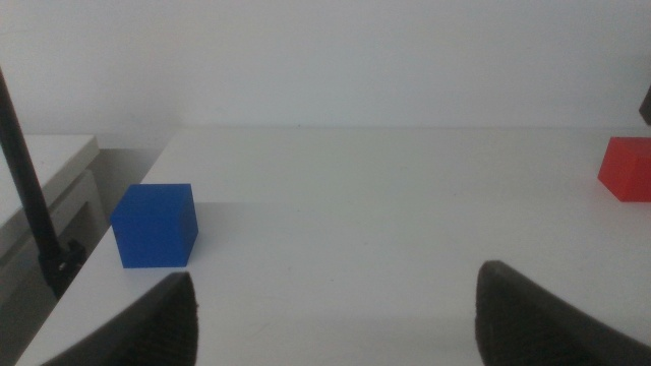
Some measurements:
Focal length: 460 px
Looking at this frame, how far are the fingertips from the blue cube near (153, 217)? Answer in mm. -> 280
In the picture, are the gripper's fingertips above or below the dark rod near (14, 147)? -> below
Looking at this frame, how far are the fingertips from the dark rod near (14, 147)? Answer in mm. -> 423
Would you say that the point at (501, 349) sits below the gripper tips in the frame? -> yes
